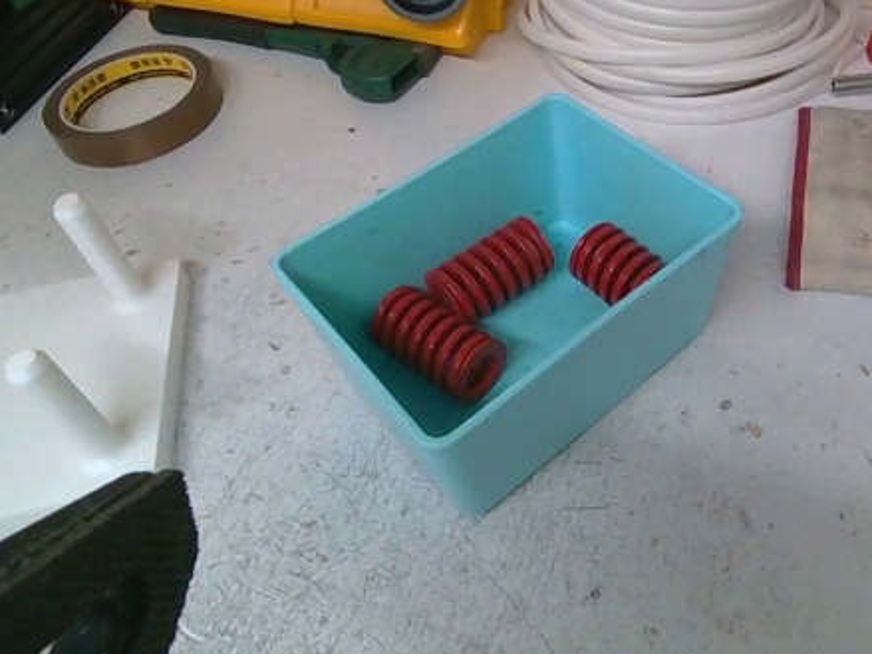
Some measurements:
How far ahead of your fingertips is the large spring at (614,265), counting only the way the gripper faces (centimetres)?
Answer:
Approx. 21.2 cm.
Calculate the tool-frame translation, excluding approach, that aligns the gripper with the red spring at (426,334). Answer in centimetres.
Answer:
Left: 4.7 cm / down: 10.1 cm.
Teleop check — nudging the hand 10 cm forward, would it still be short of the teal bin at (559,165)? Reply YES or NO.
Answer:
YES.
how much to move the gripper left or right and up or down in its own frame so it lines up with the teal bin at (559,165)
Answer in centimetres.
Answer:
Right: 0.6 cm / down: 6.2 cm.
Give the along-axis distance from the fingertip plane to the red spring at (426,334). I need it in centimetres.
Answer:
Approx. 18.4 cm.
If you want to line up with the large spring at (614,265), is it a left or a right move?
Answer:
Right.
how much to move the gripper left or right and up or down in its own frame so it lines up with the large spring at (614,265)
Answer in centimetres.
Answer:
Right: 2.9 cm / down: 8.5 cm.
